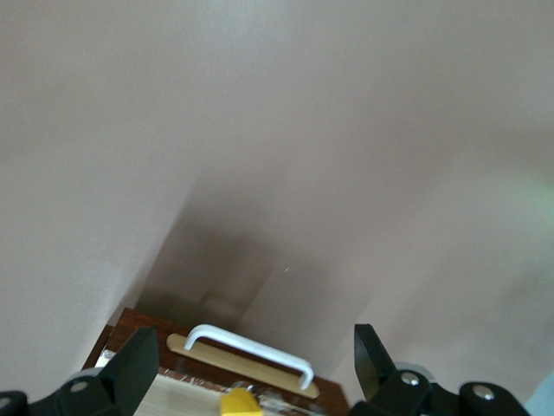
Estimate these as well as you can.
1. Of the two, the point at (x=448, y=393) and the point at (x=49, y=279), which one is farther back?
The point at (x=49, y=279).
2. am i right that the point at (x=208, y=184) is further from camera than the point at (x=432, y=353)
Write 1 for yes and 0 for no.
0
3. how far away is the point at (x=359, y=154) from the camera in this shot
50 centimeters.
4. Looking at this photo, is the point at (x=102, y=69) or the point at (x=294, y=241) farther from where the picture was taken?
The point at (x=294, y=241).
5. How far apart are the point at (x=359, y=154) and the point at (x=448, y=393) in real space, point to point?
42 centimeters.
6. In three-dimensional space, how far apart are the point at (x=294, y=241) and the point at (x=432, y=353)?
38 centimeters.
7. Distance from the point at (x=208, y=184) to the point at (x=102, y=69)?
19 centimeters.
